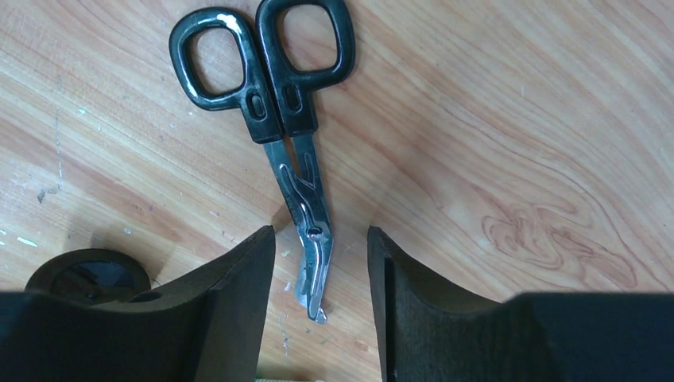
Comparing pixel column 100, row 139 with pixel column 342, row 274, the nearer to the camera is pixel column 100, row 139.
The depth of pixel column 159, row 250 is 163 mm.
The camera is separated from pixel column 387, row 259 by 101 mm.
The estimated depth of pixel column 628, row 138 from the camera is 124 mm.
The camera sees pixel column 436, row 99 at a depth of 122 mm.
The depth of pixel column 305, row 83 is 117 mm.
